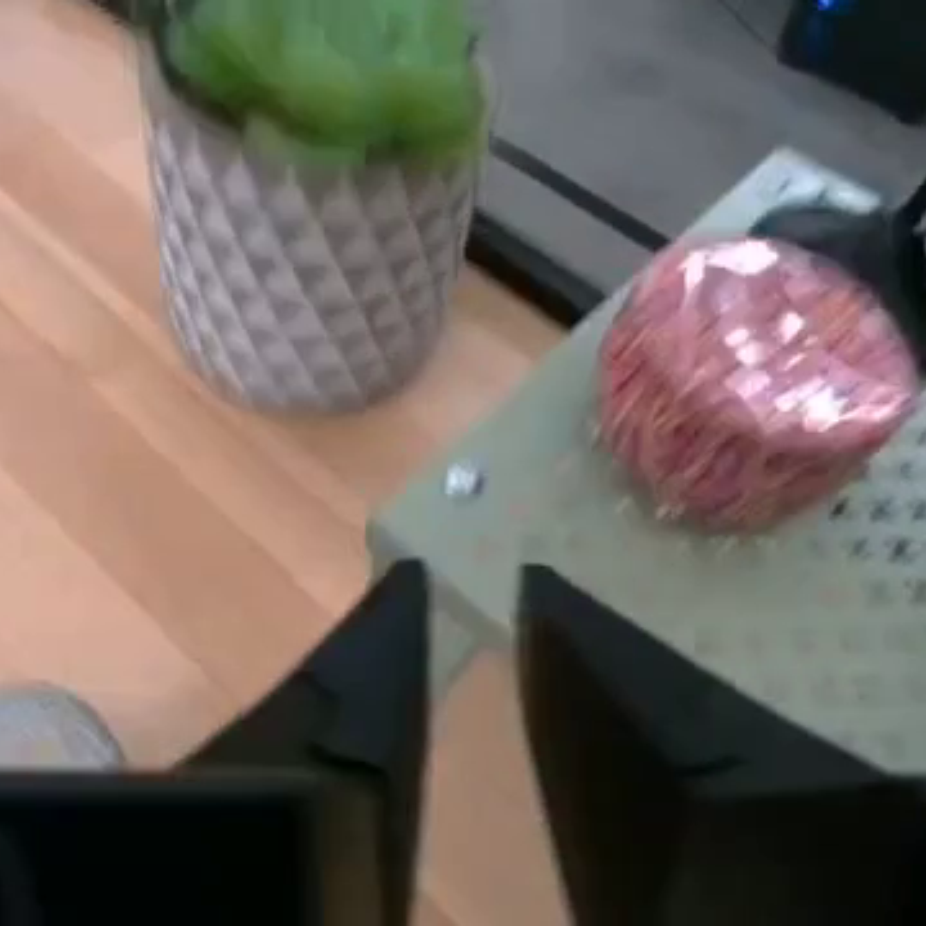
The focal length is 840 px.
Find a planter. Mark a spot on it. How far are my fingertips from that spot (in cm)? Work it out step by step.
Where the fingertips would meet: pixel (482, 599), depth ≈ 10.9 cm
Planter: pixel (312, 253), depth ≈ 29.1 cm
Ahead = object depth - fingertip depth = 29.1 - 10.9 = 18.2 cm
Right of the fingertips ≈ -4.2 cm
Down from the fingertips ≈ -9.0 cm
Total distance = sqrt(ahead^2 + right^2 + down^2) = sqrt(18.2^2 + (-4.2)^2 + (-9.0)^2) = 20.7 cm
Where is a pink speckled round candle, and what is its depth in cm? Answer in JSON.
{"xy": [757, 363], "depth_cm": 16.9}
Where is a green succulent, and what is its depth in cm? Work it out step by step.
Location: (340, 78)
Edges: (181, 82), (479, 82)
Size in pixels = 479 - 181 = 298 px
Actual size ≈ 9.3 cm
Depth = focal length * actual size / size in pixels = 840 * 9.3 / 298 = 26.2 cm
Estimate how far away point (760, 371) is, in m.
0.168
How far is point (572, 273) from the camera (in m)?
0.423
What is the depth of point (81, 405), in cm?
35.5
